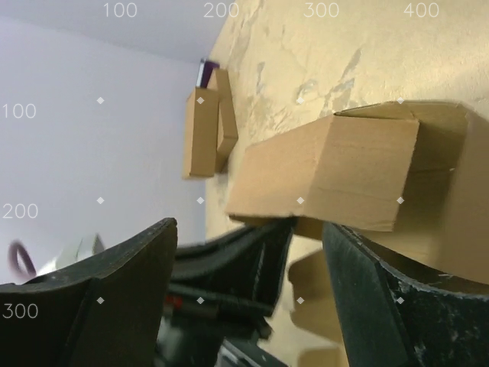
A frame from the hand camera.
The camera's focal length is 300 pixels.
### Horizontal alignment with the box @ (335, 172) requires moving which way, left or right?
Right, as far as I can tell.

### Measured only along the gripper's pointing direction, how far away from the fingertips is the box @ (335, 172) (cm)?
Looks like 2.0 cm.

